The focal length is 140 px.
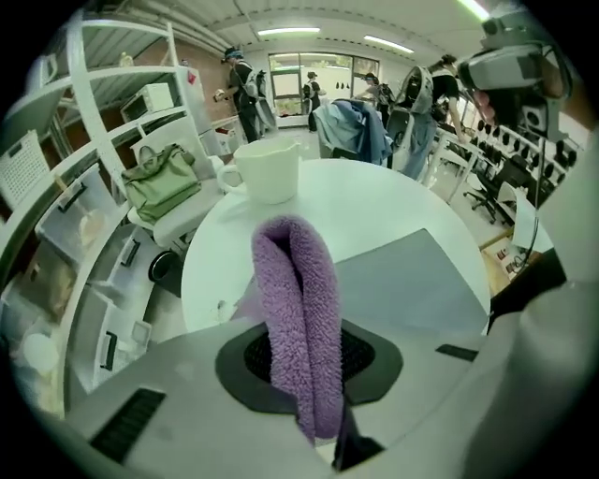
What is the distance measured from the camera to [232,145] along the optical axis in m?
2.56

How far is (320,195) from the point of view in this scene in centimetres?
24.8

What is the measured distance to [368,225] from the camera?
19.5 centimetres

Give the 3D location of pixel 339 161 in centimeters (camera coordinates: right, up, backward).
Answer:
(10.0, 21.1, -35.1)

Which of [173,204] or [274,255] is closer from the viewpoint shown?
[274,255]

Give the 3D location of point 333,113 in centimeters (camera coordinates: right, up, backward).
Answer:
(17.6, 70.4, -63.3)

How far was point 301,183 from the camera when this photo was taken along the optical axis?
27.9 cm

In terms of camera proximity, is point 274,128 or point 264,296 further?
point 274,128

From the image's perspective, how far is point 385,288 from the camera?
0.413 ft

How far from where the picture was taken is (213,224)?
218mm

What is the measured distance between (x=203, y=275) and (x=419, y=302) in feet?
0.83

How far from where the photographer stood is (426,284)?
0.12m

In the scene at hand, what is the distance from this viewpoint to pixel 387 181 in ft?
0.92

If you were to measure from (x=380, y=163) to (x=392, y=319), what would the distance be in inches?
35.94

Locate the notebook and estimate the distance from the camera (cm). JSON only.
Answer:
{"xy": [411, 281], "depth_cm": 12.6}

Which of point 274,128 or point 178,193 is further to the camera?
point 274,128

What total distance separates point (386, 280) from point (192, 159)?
3.789 feet

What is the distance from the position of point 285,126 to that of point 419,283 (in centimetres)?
562.9
